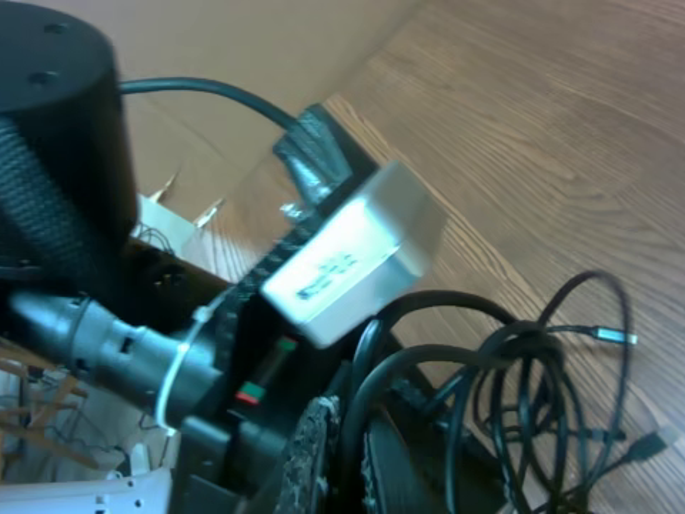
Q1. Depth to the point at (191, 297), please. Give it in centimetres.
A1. 16.6

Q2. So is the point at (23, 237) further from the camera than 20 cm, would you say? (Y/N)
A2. N

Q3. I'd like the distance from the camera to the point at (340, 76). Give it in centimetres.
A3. 85.9

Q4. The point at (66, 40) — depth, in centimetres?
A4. 12.8

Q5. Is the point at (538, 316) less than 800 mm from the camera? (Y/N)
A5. Y

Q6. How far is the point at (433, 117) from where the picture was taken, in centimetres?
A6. 68.2

